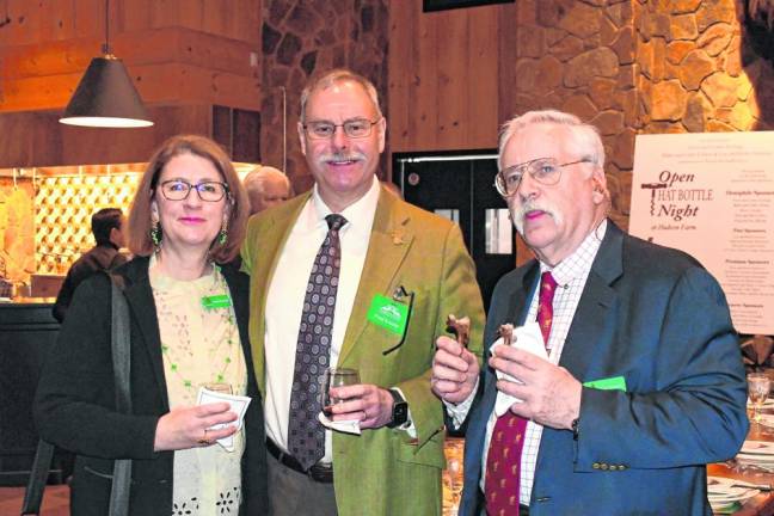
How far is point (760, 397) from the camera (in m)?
4.164
